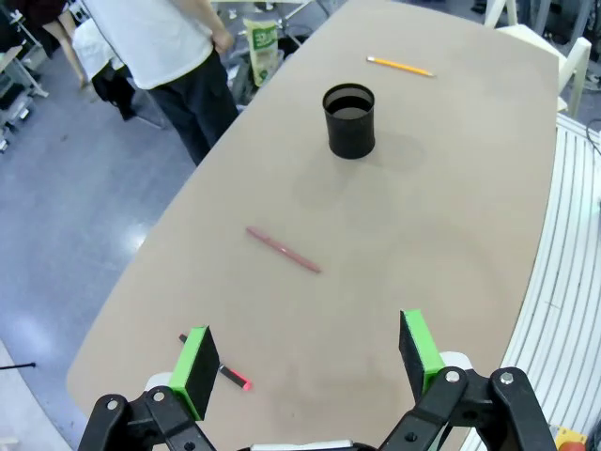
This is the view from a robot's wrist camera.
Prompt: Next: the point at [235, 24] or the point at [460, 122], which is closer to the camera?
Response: The point at [460, 122].

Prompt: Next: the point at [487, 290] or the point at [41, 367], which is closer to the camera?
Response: The point at [487, 290].

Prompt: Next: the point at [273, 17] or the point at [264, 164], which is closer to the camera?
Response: The point at [264, 164].

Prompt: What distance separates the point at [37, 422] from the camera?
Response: ~1.36 meters.

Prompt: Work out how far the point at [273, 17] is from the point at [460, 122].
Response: ~2.62 meters.

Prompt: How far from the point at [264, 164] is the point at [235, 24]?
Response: ~2.69 meters.

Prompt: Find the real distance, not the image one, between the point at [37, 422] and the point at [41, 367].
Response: ~0.36 meters.

